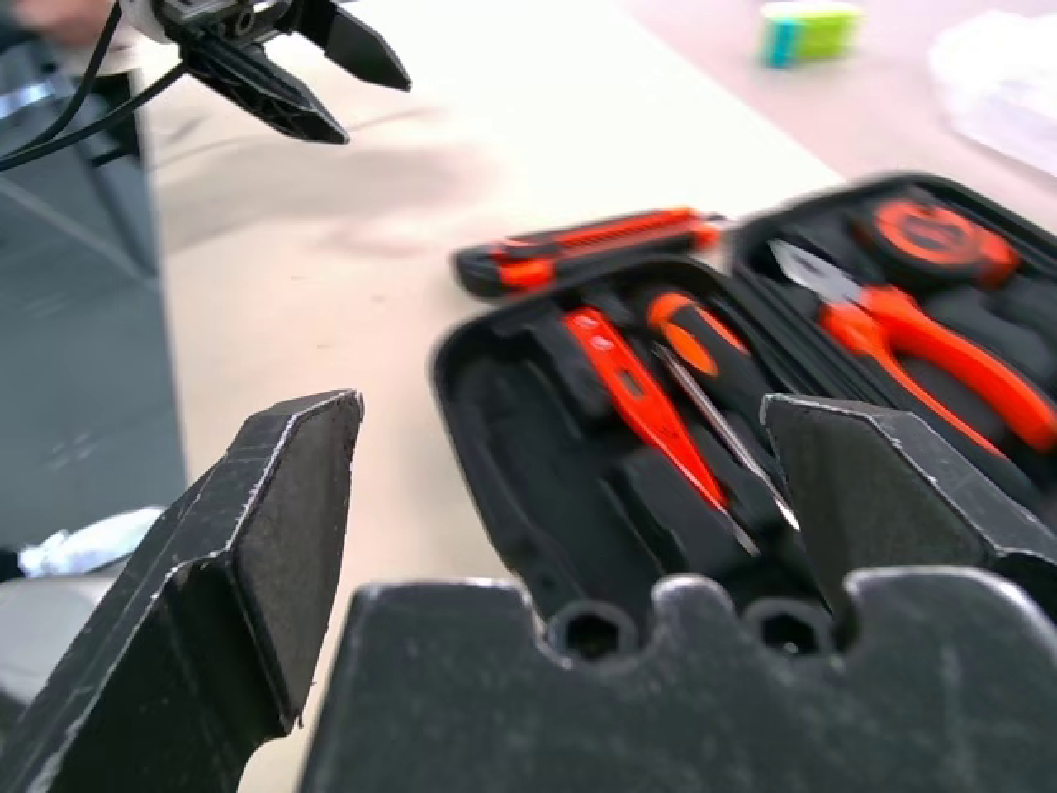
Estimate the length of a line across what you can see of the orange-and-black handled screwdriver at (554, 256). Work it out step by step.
True span ≈ 14.6 cm
Endpoints: (458, 277), (720, 222)
Span in the image = √((720 − 458)² + (277 − 222)²) = 268 px
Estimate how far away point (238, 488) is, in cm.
6.5
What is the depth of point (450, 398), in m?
0.261
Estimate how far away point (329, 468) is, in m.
0.087
